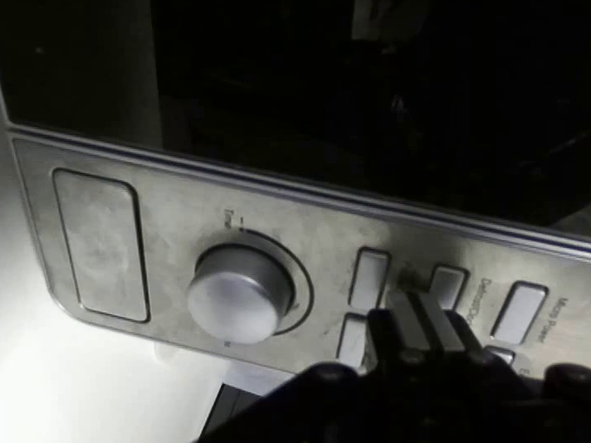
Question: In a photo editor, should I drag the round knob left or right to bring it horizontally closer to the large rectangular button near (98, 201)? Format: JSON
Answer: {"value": "left"}

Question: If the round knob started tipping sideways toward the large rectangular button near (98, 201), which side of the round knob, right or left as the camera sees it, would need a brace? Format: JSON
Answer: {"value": "left"}

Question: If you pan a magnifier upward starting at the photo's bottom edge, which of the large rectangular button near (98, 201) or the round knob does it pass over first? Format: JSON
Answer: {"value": "the round knob"}

